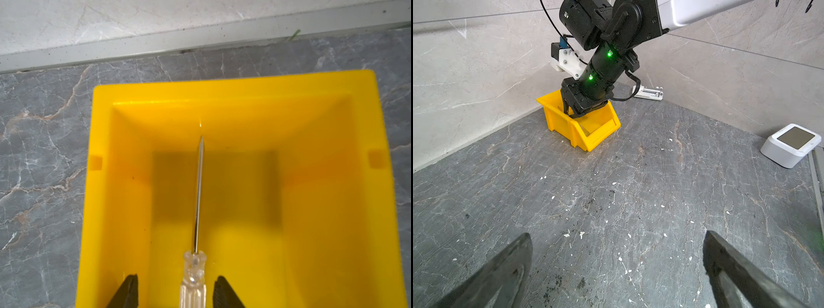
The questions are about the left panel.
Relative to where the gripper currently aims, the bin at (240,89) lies 1.1 inches right and 3.1 inches up.
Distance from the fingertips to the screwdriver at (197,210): 2.4 inches.
